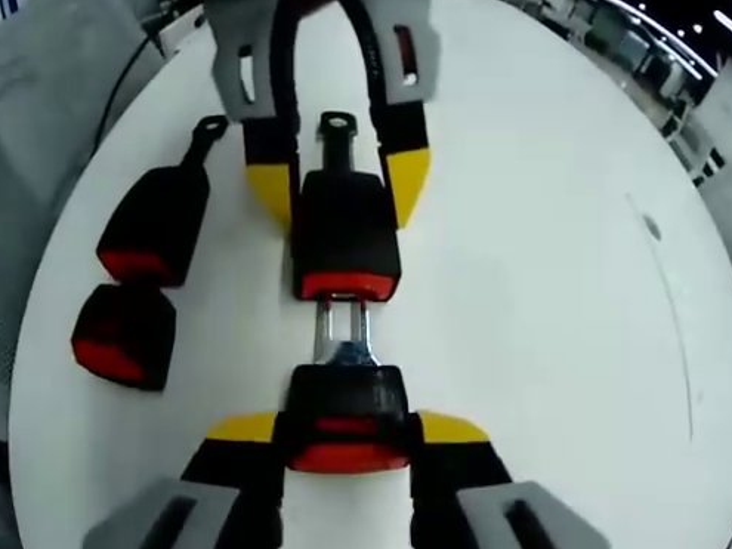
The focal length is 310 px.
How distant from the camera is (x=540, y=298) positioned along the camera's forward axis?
18.7 centimetres

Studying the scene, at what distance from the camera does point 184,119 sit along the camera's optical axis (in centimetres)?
21.6

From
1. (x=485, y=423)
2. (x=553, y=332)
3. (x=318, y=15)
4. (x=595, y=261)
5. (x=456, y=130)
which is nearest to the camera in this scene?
(x=485, y=423)

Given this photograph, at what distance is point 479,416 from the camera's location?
0.479 ft

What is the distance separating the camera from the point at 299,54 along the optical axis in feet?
0.97

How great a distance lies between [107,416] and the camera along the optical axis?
10.8cm

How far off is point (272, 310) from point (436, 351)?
0.288 ft

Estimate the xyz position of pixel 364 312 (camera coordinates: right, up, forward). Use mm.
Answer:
(-1, -19, 157)

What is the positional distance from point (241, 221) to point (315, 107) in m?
0.14

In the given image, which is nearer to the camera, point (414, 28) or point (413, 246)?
point (414, 28)

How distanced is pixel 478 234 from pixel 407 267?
0.06 metres

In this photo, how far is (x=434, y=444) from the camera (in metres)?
0.09

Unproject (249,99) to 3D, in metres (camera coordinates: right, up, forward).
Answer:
(-0.049, 0.077, 0.115)

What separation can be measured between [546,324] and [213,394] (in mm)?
197

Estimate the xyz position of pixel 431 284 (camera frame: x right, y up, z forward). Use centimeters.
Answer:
(3.7, -0.6, 17.7)

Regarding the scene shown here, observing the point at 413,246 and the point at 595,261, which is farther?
the point at 595,261

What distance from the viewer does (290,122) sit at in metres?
0.12

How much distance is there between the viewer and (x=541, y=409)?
15.2 cm

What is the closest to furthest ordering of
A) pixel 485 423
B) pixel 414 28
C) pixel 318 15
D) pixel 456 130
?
pixel 414 28
pixel 485 423
pixel 456 130
pixel 318 15

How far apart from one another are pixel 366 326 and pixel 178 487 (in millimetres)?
113

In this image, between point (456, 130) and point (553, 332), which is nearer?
point (553, 332)

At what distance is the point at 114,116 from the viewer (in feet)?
0.69

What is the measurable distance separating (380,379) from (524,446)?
0.332 ft
